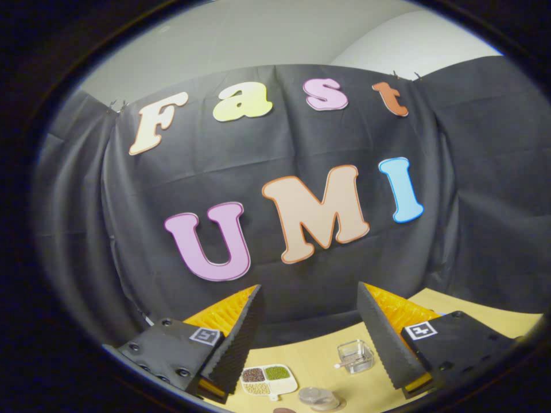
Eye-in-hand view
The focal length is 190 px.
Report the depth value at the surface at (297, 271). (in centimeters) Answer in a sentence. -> The distance between the camera and the surface at (297, 271) comes out to 57.4 cm.
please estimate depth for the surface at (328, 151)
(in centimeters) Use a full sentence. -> In this image, the depth of the surface at (328, 151) is roughly 61.6 cm.
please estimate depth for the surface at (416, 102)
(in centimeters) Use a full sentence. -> Along the camera's viewing axis, the surface at (416, 102) is 71.3 cm out.
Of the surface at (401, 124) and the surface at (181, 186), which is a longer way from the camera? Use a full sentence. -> In terms of distance to the camera, between the surface at (401, 124) and the surface at (181, 186) the larger belongs to the surface at (401, 124).
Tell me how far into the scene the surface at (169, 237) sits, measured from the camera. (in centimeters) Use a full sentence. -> The range from the camera to the surface at (169, 237) is 56.2 cm.
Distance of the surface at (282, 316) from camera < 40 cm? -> No
